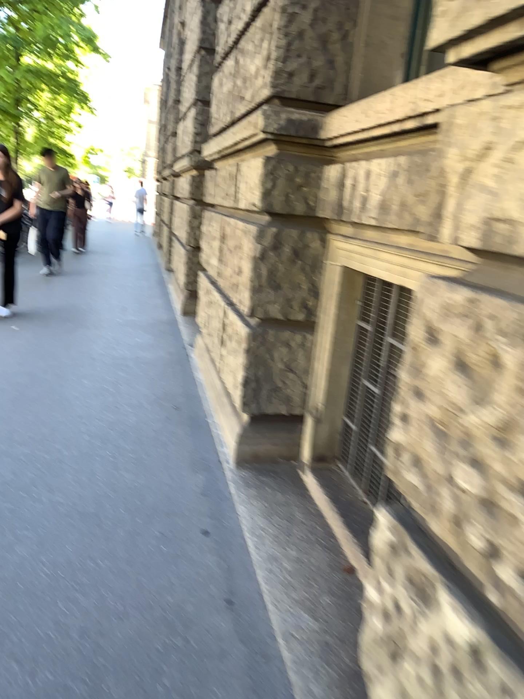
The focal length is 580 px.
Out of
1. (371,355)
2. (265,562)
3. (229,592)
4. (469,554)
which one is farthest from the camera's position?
(371,355)

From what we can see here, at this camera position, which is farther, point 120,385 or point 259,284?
point 120,385

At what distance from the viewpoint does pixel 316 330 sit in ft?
9.55

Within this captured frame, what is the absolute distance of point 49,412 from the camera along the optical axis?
362 centimetres

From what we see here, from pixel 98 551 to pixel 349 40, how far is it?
2.40 m

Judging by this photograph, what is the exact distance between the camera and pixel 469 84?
1.46m

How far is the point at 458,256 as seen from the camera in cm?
155

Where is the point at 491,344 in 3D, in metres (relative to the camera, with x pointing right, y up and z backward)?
(0.35, 0.01, -0.90)

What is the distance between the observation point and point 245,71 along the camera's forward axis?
338cm

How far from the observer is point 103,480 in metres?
2.83

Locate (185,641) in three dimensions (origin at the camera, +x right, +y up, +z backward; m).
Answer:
(-0.25, -0.93, -1.85)

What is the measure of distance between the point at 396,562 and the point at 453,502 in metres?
0.27

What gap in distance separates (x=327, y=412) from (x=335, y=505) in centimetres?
55

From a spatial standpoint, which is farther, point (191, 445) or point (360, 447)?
point (191, 445)

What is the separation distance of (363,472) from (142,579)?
42.1 inches

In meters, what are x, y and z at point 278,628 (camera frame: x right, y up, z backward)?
(0.05, -0.93, -1.93)

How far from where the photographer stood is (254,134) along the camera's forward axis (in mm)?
3115

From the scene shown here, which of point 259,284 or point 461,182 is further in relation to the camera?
point 259,284

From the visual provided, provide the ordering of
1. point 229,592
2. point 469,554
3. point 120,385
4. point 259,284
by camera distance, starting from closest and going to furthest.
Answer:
point 469,554
point 229,592
point 259,284
point 120,385

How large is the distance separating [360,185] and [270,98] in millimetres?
729

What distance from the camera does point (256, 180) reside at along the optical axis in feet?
9.93

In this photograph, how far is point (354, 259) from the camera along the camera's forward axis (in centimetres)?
251

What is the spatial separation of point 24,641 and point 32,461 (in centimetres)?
128
